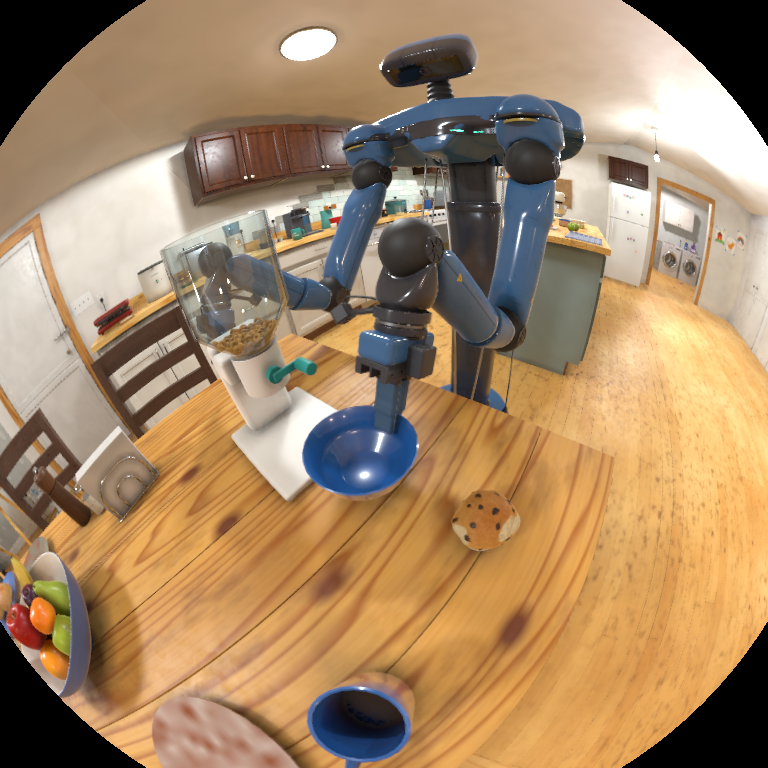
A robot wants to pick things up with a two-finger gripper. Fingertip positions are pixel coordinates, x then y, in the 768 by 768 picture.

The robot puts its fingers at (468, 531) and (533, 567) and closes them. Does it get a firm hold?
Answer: No

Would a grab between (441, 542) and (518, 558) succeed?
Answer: No

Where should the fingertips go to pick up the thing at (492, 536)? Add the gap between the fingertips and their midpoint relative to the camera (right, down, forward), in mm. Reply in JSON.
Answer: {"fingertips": [[449, 509], [520, 538]], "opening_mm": 90, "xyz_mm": [112, 156, 260]}

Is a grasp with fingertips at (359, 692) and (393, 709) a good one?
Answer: No

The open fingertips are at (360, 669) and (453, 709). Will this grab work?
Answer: No

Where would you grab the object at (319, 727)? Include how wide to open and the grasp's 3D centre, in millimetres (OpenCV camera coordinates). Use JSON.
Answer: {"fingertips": [[339, 682], [415, 717]], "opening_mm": 90, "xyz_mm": [-8, 326, 139]}

